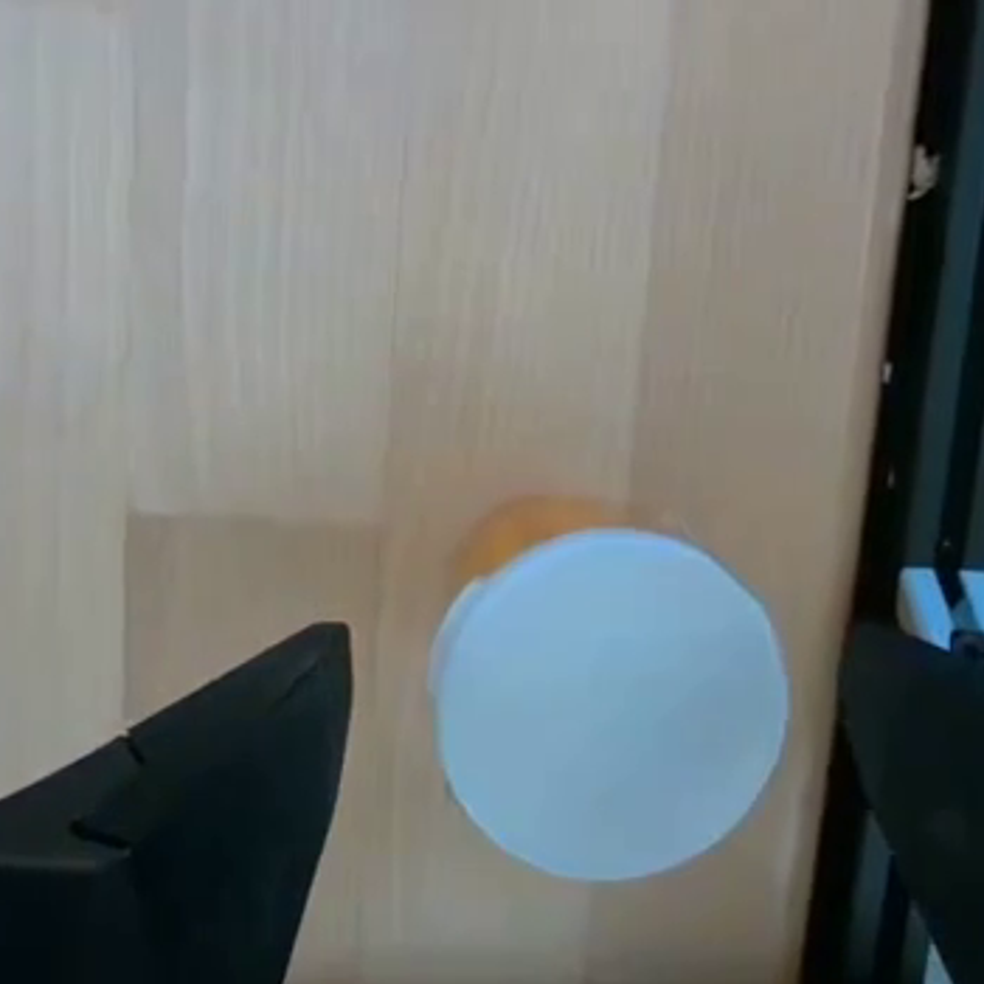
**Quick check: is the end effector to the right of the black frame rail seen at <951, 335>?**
No.

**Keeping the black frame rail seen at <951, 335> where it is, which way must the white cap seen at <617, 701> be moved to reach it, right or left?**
right

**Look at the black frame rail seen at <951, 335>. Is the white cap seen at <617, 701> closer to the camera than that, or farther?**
closer

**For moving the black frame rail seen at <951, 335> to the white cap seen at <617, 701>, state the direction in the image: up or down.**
down

